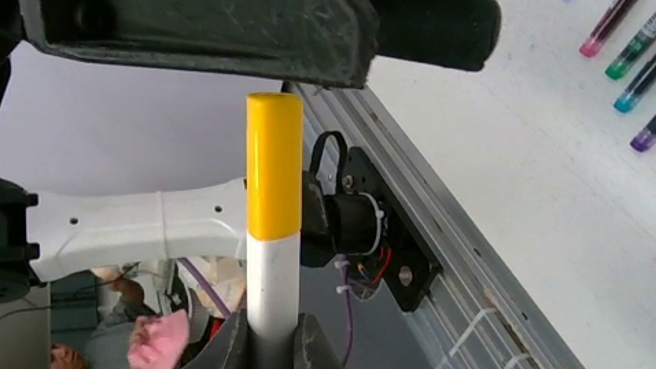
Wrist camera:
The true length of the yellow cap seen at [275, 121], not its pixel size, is 31 millimetres.
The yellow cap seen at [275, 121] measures 12 millimetres across.
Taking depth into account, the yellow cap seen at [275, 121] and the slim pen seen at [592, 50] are 308 millimetres apart.
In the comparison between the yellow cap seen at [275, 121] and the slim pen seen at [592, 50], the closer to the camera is the yellow cap.
